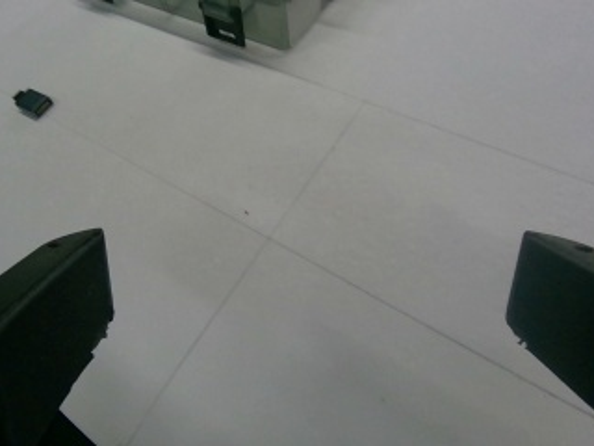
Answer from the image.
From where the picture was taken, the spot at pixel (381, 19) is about 247 millimetres away.
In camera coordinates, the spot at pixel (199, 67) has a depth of 244 millimetres.
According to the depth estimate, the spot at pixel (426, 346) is 161 millimetres from the camera.
